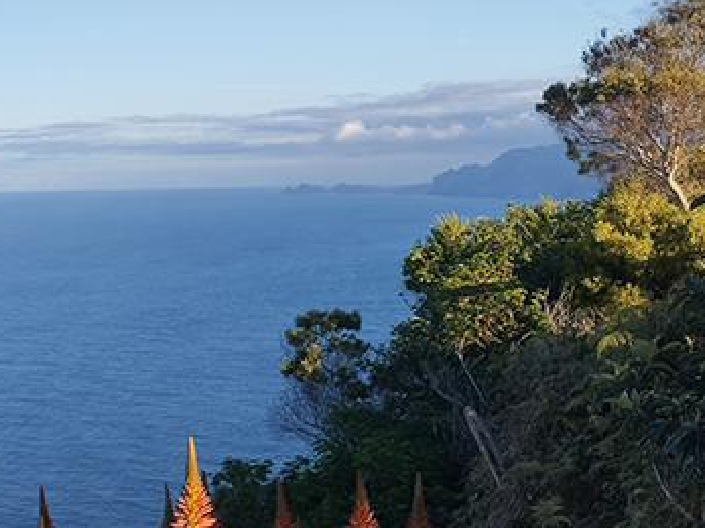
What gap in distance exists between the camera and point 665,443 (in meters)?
7.14

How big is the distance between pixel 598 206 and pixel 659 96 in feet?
17.7

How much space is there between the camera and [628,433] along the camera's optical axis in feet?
25.2

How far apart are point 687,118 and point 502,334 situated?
10847mm

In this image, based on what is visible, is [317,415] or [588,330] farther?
[317,415]

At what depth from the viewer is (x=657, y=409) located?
7.35 meters

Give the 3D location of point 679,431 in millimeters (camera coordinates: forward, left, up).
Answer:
(6651, -2191, -1123)

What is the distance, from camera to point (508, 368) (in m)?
17.0

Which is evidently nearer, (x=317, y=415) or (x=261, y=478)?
(x=261, y=478)

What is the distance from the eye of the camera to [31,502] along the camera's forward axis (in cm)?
3973

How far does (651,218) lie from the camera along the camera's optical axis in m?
21.7

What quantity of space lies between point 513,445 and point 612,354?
2.29m

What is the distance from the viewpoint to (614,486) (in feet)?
34.5

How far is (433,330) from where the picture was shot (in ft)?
70.1

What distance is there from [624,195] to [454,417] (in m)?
6.88

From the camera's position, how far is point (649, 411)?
7406mm

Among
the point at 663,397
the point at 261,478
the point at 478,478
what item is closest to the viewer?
the point at 663,397

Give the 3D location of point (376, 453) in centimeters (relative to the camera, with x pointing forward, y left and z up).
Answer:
(1719, -42, -329)

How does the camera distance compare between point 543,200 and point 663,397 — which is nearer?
point 663,397

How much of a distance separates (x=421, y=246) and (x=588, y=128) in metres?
8.46

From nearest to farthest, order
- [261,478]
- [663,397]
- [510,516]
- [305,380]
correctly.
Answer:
[663,397] < [510,516] < [261,478] < [305,380]

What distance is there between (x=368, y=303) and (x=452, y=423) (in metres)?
57.7

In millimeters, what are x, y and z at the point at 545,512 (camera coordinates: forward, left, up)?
(8191, -1598, -2059)
